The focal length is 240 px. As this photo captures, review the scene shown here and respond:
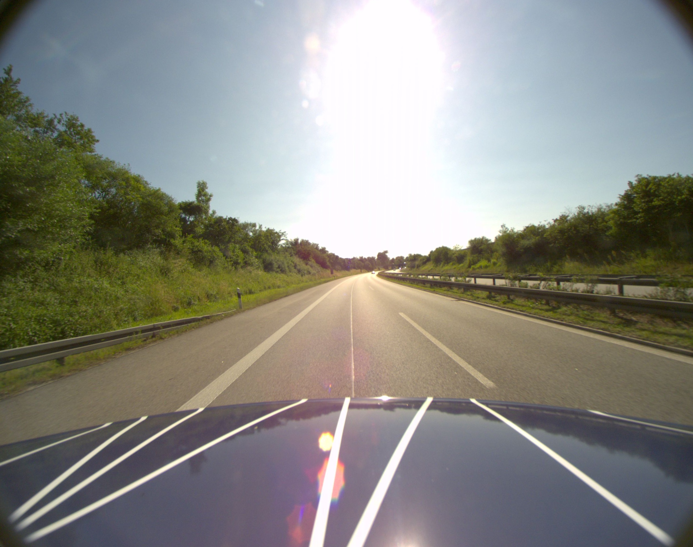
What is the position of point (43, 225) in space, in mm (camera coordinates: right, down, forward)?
(-11177, -1854, 8942)

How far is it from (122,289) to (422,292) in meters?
17.4

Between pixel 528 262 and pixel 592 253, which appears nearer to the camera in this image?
pixel 592 253

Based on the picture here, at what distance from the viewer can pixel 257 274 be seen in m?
26.4

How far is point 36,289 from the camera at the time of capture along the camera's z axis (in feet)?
27.0

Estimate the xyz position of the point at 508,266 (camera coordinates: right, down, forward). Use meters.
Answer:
(24.73, -1.52, 37.57)

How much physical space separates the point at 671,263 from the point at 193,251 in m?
36.7

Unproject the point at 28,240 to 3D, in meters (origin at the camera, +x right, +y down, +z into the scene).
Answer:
(-11.20, -1.26, 8.53)

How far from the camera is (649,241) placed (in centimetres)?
2136

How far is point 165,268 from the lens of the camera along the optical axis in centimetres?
1513

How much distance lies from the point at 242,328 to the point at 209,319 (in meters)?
1.77

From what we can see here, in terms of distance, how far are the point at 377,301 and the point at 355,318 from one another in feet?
17.1

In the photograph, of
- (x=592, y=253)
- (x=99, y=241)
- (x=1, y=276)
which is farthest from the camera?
(x=592, y=253)

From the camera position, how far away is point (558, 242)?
96.1ft

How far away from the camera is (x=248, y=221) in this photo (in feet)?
109

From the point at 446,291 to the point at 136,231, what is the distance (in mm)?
21039

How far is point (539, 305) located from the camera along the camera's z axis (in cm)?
867

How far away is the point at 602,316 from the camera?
257 inches

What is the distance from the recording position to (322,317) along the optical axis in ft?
30.4

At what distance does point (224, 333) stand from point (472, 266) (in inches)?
2003

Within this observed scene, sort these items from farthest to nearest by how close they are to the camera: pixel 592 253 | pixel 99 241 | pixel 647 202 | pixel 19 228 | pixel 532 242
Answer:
pixel 532 242, pixel 592 253, pixel 647 202, pixel 99 241, pixel 19 228

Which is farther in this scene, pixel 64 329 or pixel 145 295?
pixel 145 295
